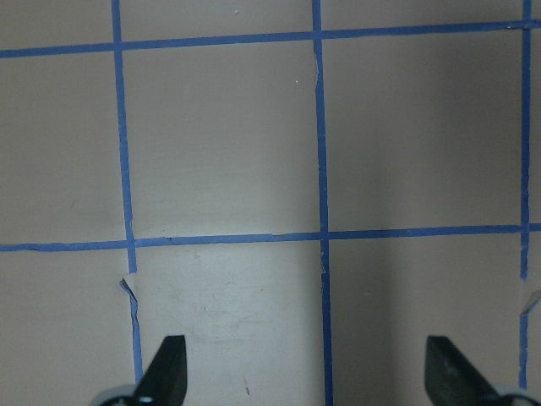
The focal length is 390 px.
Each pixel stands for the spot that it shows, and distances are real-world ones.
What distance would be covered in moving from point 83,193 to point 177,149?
0.129m

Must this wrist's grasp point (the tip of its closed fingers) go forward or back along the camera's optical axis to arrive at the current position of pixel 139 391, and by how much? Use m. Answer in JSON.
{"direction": "back", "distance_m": 0.049}

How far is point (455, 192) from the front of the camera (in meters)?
0.471

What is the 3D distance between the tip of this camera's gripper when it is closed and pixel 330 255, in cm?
32.6

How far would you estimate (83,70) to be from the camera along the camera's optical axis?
47.2 cm

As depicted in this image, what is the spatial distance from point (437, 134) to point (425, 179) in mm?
55

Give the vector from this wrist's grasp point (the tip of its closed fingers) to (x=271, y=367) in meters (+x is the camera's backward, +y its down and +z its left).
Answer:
(-0.334, 0.148, 0.014)

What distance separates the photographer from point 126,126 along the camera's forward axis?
47.6 cm

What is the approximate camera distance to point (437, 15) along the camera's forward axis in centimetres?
45.6

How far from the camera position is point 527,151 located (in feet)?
1.527

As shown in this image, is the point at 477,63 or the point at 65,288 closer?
the point at 477,63

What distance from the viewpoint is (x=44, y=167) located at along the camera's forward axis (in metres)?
0.483

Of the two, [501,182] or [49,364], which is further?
[49,364]

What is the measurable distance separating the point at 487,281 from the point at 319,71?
32.5 centimetres

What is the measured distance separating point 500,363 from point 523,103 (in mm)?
318

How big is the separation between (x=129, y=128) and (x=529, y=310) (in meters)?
0.538

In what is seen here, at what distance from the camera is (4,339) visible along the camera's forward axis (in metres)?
0.501

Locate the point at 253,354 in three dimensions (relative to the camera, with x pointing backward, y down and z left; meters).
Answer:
(-0.493, 0.189, 0.025)

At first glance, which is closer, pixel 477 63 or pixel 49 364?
pixel 477 63

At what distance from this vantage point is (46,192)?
1.591ft

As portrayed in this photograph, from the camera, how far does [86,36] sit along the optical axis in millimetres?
470

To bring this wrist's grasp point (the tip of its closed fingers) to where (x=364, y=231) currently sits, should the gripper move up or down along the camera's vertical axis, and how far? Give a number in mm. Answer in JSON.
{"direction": "up", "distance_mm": 25}

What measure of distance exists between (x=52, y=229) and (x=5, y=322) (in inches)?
5.44

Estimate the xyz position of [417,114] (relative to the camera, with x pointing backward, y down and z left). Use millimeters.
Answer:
(-465, -107, -171)

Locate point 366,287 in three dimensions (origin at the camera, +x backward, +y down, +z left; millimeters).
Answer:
(-483, 102, -115)
